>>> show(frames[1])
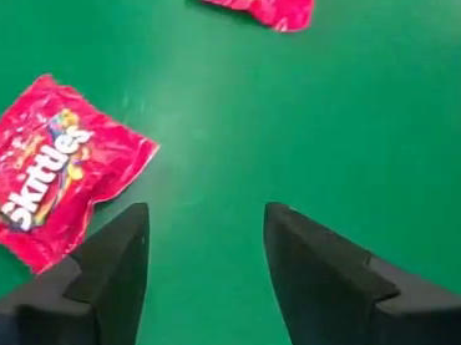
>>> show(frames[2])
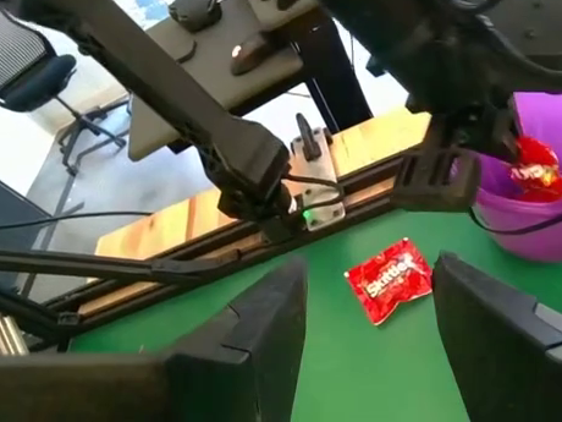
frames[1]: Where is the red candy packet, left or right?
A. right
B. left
B.
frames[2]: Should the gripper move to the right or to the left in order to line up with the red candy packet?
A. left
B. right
B.
